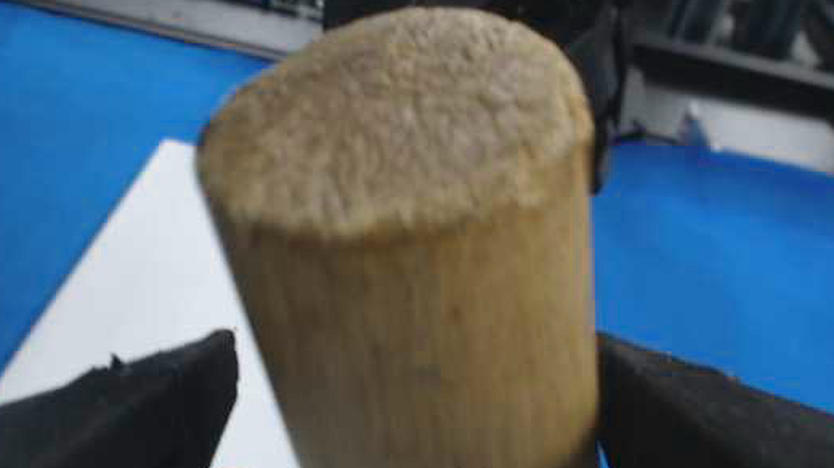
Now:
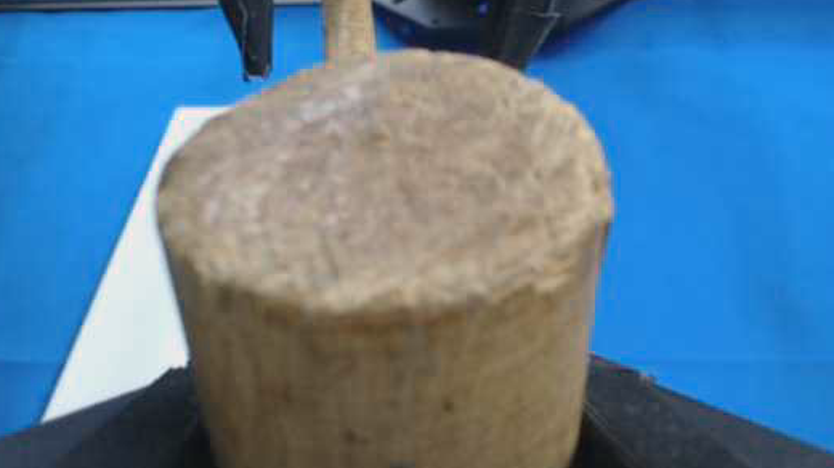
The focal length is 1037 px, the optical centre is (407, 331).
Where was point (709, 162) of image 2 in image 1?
[679, 315]
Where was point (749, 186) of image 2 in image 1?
[713, 348]
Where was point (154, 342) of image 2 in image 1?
hidden
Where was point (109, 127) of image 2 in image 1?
[92, 143]
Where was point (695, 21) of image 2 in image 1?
[682, 175]
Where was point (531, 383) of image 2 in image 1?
moved
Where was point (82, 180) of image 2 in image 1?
[53, 190]
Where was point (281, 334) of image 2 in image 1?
moved
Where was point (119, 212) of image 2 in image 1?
[86, 232]
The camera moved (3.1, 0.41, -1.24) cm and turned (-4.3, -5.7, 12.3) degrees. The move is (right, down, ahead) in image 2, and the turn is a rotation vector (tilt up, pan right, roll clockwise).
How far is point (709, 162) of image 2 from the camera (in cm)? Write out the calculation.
Same point in image 1: (679, 315)
Lens distortion: small
Corrected for the turn = (679, 315) rotated by (4.3, 5.7, -12.3) degrees = (775, 164)
Shift in x = 775 − 709 = 66 px
Pixels from centre = 775 − 407 = 368 px
Depth = (focal length × move right − pixels from centre × move ahead) ÷ shift = (1037 × 3.1 − 368 × (-1.24)) ÷ 66 = (3214.7 − (-456.32)) ÷ 66 = 3671.02 ÷ 66 = 55.6 cm
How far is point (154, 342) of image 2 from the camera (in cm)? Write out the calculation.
Same point in image 1: hidden, so can't triangulate
Estimated depth ≈ 48.1 cm
